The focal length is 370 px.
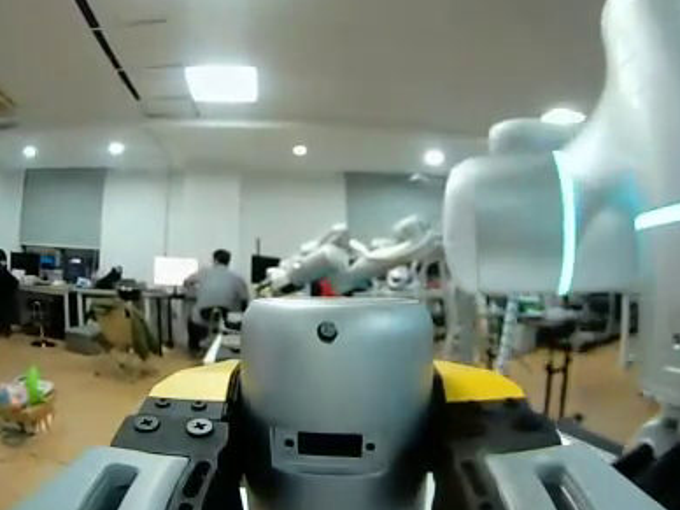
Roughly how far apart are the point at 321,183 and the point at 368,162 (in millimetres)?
675

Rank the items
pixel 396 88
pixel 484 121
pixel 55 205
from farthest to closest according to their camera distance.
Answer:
pixel 55 205 → pixel 484 121 → pixel 396 88

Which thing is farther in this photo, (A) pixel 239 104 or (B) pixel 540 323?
(A) pixel 239 104

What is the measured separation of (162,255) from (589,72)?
5.173m

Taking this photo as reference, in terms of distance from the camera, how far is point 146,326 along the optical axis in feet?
10.005

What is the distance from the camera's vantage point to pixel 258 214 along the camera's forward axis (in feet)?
15.144

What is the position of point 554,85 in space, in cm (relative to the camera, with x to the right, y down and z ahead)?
(199.7, -150.5, 274.5)

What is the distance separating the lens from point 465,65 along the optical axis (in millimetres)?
2601

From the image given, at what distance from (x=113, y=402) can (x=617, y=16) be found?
3.176m

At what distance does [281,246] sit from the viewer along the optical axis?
463.7cm

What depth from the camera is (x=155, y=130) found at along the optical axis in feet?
11.579

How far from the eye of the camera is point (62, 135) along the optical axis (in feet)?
10.905

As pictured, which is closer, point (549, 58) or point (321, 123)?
point (549, 58)

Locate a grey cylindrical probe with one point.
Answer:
(335,475)

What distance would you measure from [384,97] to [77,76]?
2.817 meters

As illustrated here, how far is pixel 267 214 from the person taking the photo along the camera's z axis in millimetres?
4630

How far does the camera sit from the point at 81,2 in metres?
1.461

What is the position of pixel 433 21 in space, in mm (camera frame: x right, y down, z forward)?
(632, -1534, 2062)
